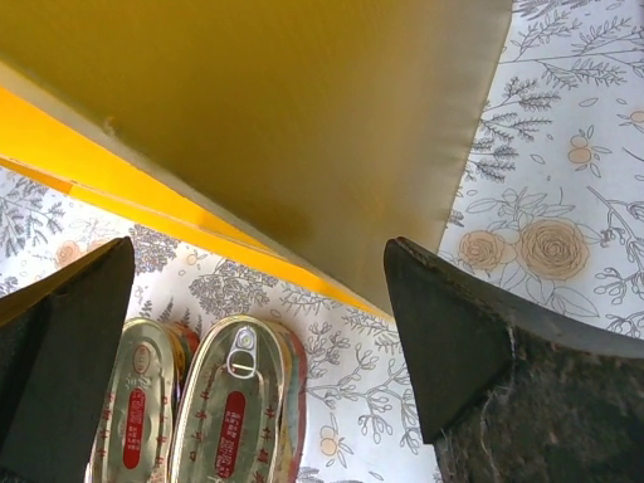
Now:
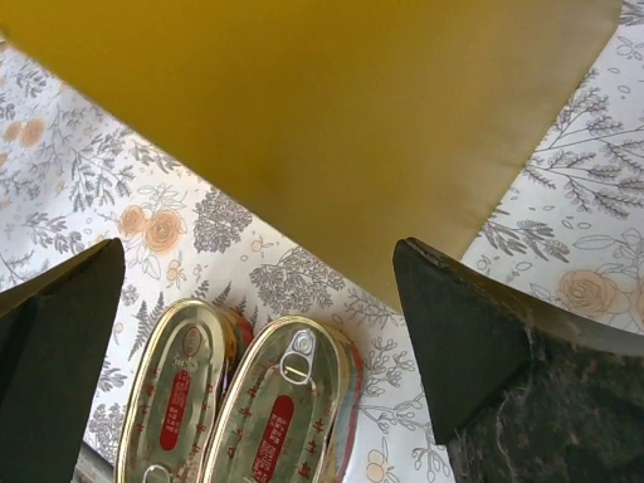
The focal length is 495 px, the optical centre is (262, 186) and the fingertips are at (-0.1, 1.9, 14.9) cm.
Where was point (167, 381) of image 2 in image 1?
[123, 402]
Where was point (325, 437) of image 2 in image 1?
[277, 421]
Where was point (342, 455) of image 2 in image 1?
[297, 437]
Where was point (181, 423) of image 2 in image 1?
[142, 439]
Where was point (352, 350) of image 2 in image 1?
[293, 339]
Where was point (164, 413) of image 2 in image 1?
[123, 433]
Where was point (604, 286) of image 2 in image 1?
[494, 241]
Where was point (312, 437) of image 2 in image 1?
[265, 424]
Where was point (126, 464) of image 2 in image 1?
out of view
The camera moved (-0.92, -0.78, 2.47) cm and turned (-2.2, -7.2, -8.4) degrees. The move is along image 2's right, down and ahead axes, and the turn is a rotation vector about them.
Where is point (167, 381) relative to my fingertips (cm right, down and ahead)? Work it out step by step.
Same point in image 1: (123, 402)
Lens distortion: small
Corrected for the turn = (123, 402) rotated by (2.2, 7.2, 8.4) degrees = (162, 357)
Disparity in y = 357 − 381 = -24 px
Pixels from centre = 357 − 186 = 171 px
Depth = (focal length × move down − pixels from centre × move ahead) ÷ disparity = (495 × (-0.78) − 171 × 2.47) ÷ (-24) = (-386.1 − 422.37) ÷ (-24) = -808.47 ÷ (-24) = 33.7 cm
Right of the camera = (x − centre x) × depth ÷ focal length = (167 − 262) × 33.7 ÷ 495 = -6.5 cm
Down from the camera = (y − centre y) × depth ÷ focal length = (381 − 186) × 33.7 ÷ 495 = 13.3 cm
Offset = (right, down, depth) − fingertips = (-6.5, 13.3, 33.7) − (-0.1, 1.9, 14.9) = (-6.4, 11.4, 18.8) cm
Between the fingers? no
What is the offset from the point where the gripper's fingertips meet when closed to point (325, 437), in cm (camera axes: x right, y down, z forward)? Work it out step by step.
Same point in image 1: (277, 421)
Lens distortion: small
Corrected for the turn = (277, 421) rotated by (2.2, 7.2, 8.4) degrees = (306, 404)
Disparity in y = 404 − 437 = -33 px
Pixels from centre = 404 − 186 = 218 px
Depth = (focal length × move down − pixels from centre × move ahead) ÷ disparity = (495 × (-0.78) − 218 × 2.47) ÷ (-33) = (-386.1 − 538.46) ÷ (-33) = -924.56 ÷ (-33) = 28.0 cm
Right of the camera = (x − centre x) × depth ÷ focal length = (325 − 262) × 28.0 ÷ 495 = 3.6 cm
Down from the camera = (y − centre y) × depth ÷ focal length = (437 − 186) × 28.0 ÷ 495 = 14.2 cm
Offset = (right, down, depth) − fingertips = (3.6, 14.2, 28.0) − (-0.1, 1.9, 14.9) = (3.7, 12.3, 13.1) cm
Between the fingers? no
